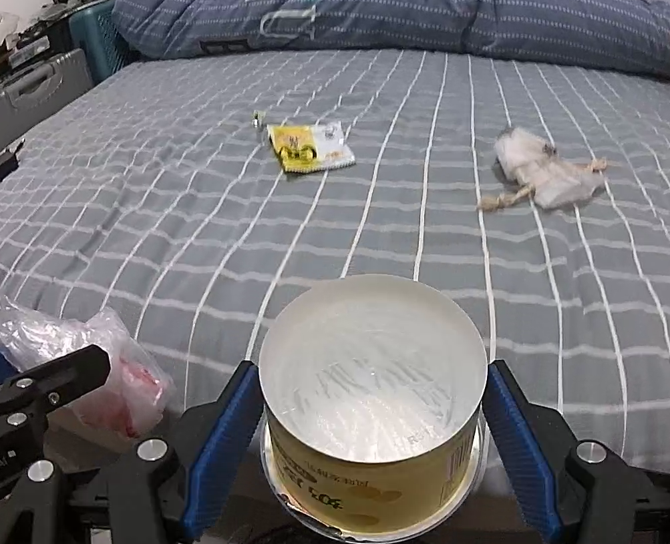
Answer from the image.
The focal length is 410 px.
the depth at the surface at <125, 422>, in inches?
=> It's 6.9 in away.
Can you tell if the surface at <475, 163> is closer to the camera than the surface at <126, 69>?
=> yep
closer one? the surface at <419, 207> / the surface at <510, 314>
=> The surface at <510, 314> sits closer.
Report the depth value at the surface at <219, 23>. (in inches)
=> 35.1 in, roughly.
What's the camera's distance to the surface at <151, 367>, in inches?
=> Somewhere near 7.5 in.
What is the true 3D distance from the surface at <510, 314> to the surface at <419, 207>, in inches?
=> 5.4 in or so.
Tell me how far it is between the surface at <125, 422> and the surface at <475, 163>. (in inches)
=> Roughly 14.9 in in a straight line.
